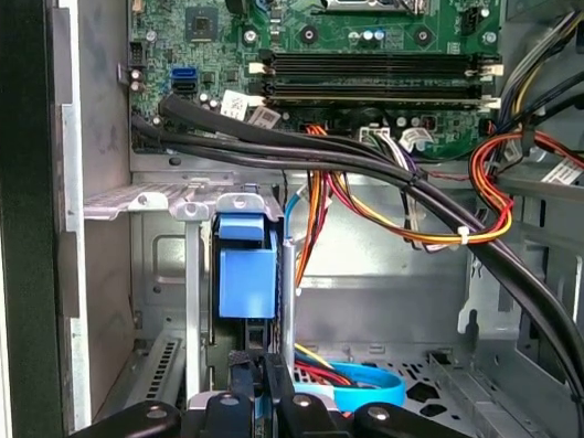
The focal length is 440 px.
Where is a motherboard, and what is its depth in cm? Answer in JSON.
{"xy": [347, 30], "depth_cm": 28.7}
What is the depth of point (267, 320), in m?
0.171
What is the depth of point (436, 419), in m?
0.253
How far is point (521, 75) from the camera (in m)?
0.277
